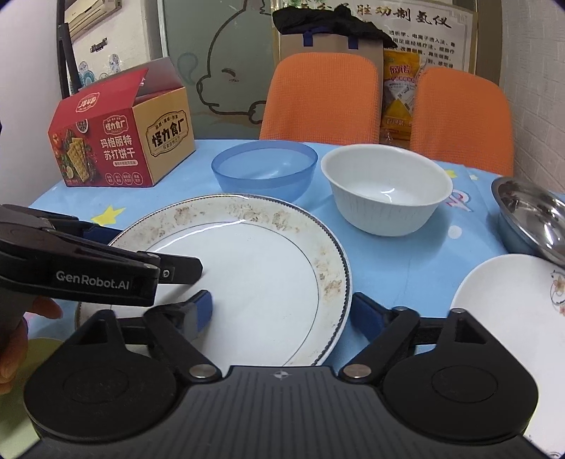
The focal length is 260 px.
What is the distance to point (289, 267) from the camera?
15.7 cm

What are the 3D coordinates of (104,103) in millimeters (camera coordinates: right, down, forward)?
(-227, -160, 248)

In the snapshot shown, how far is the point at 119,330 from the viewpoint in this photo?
6.6 cm

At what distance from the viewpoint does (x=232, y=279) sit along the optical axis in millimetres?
164

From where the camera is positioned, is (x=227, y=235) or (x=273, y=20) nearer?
(x=227, y=235)

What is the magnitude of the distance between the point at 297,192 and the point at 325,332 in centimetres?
14.3

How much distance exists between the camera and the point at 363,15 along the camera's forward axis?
0.828 metres

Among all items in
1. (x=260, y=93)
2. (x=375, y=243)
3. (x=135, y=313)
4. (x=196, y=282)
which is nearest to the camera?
(x=135, y=313)

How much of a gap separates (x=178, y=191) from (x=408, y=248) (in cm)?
24.6

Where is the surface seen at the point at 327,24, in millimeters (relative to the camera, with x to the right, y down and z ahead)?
(165, -779, 764)

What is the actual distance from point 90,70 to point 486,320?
8.145 feet

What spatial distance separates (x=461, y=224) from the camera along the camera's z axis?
20.7cm

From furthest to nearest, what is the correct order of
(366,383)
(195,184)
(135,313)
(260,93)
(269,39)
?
(260,93)
(269,39)
(195,184)
(135,313)
(366,383)

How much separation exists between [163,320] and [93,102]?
34.5cm

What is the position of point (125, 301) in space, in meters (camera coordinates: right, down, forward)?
(-0.072, 0.032, 0.101)

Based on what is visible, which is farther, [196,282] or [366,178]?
[366,178]

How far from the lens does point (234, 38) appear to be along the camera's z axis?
107.9cm

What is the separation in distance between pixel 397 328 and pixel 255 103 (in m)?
1.410

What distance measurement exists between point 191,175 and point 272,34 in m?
1.124

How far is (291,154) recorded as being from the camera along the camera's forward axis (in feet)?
0.903

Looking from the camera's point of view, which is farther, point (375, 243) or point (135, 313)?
point (375, 243)

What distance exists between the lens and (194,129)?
1480 millimetres

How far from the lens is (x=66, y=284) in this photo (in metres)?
0.078
